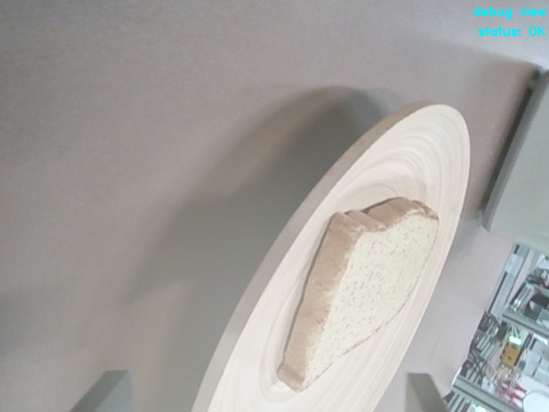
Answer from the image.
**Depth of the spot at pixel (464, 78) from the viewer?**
42.3 cm or so.

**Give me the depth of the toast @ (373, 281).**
Roughly 31.8 cm from the viewpoint.

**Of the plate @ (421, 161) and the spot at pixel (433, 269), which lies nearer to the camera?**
Pretty sure it's the plate @ (421, 161).

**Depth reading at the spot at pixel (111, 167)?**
That's 16.5 cm.

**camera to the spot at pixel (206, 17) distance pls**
It's 17.3 cm away.

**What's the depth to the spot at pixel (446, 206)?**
Somewhere near 38.4 cm.

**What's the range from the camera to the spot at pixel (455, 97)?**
Estimated at 42.4 cm.

